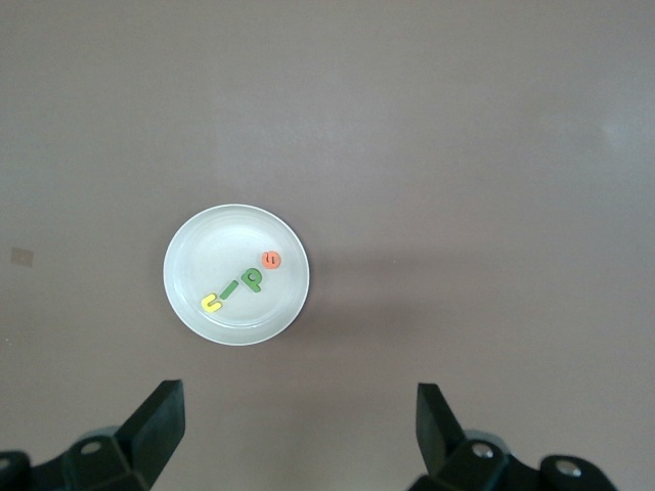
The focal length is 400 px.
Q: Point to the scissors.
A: not found
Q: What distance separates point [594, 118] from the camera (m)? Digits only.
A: 0.548
